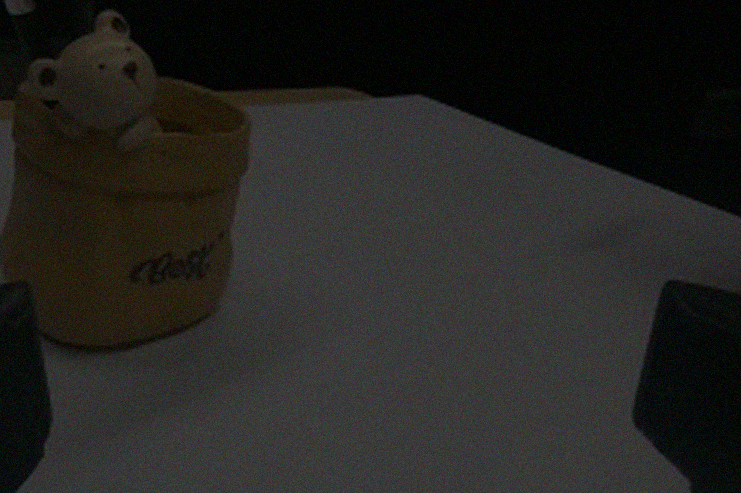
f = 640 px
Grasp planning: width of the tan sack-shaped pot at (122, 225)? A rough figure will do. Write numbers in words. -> Seven centimetres
